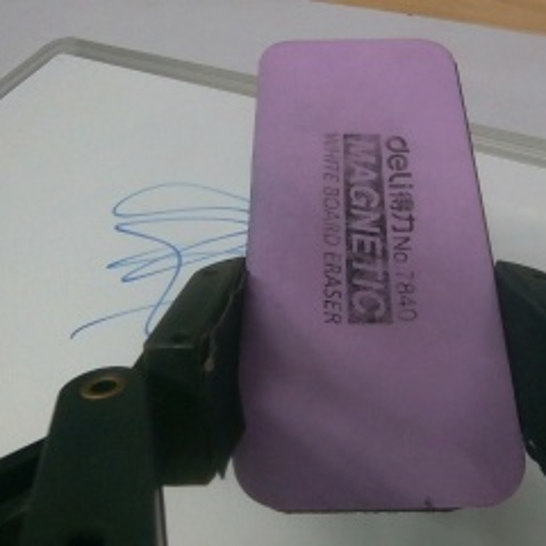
For the purple eraser and the scribble, whose distance to the camera is larger? Reply in plain English. -> Depth comparison of the purple eraser and the scribble: the farther is the scribble.
open gripper how much for the purple eraser? Reply in plain English. -> The width across the purple eraser works out to 4.6 cm.
